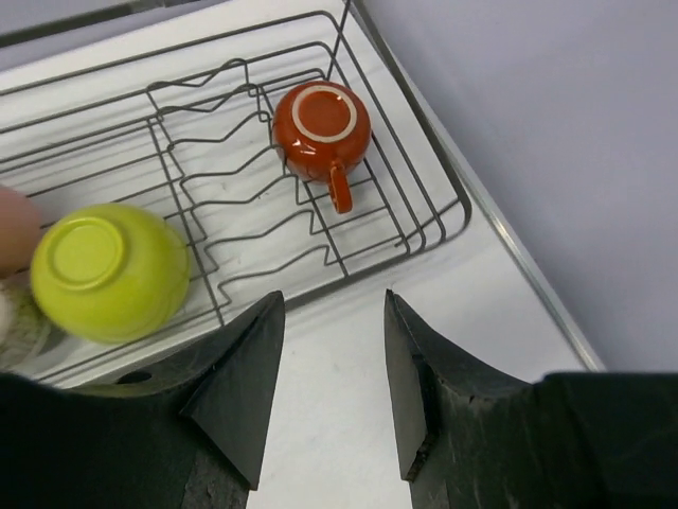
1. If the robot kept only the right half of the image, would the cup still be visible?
No
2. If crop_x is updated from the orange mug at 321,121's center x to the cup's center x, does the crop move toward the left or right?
Left
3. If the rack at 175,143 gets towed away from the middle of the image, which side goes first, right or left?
Left
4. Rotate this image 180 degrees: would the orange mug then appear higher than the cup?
No
